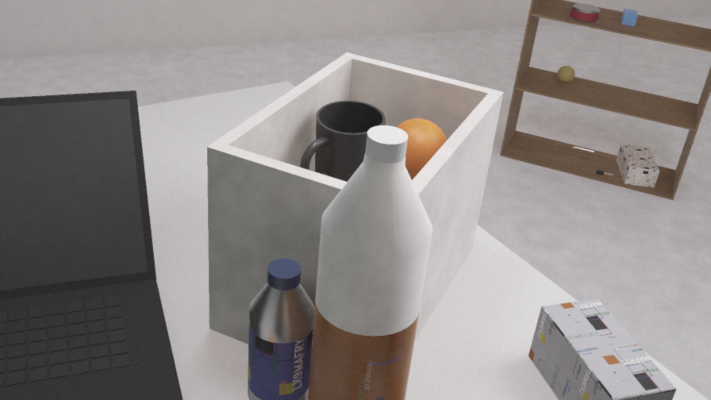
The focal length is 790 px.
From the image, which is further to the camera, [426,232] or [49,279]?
[49,279]

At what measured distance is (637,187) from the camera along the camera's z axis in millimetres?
2572

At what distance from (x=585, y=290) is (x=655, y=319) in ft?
0.60

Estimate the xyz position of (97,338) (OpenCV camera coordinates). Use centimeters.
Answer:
(-26.2, 14.0, 80.3)

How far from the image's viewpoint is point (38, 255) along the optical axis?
0.85 m

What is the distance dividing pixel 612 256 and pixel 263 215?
66.64 inches

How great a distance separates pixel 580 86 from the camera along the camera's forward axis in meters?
2.62

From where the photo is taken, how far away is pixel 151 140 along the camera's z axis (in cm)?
119.9

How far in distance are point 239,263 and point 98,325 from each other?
16.9 cm

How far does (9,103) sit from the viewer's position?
0.85m

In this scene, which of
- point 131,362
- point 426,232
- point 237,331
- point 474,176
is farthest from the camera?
point 474,176

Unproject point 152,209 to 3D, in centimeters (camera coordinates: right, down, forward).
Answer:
(-26.5, 1.3, 103.7)

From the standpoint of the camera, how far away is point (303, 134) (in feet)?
2.93

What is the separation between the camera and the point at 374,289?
0.60 m

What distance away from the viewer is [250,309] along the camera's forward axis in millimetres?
719

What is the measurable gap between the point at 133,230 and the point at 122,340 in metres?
0.14

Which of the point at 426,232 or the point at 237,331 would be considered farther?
the point at 237,331
